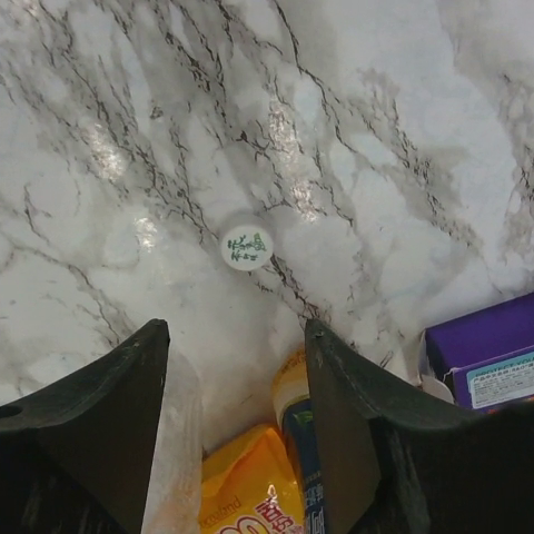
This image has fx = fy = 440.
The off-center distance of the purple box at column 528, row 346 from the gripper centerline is 16.7 cm to the right.
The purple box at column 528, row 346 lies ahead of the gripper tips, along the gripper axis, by 4.6 cm.
